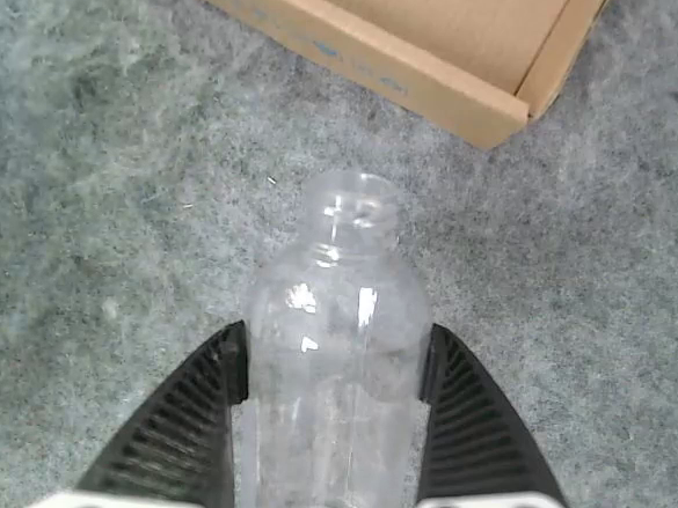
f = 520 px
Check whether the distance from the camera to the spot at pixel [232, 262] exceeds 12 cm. Yes.
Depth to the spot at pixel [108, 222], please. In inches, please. Roughly 8.0 in.
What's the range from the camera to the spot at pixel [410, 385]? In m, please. The spot at pixel [410, 385] sits about 0.132 m away.
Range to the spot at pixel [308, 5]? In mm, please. Maybe 142 mm.
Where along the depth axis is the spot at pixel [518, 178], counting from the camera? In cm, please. 19.1 cm from the camera.
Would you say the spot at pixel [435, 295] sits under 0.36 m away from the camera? Yes.
